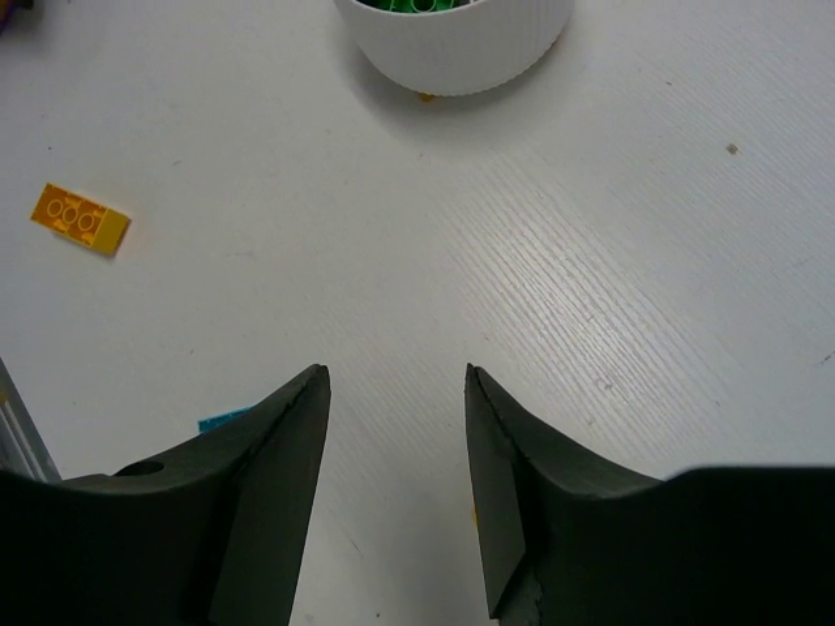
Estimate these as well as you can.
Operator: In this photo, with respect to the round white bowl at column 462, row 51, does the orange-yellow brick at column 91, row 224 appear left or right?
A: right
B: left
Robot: B
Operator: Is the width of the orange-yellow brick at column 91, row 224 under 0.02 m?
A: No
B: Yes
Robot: A
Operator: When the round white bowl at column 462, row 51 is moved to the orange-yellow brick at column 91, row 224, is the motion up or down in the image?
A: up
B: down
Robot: B
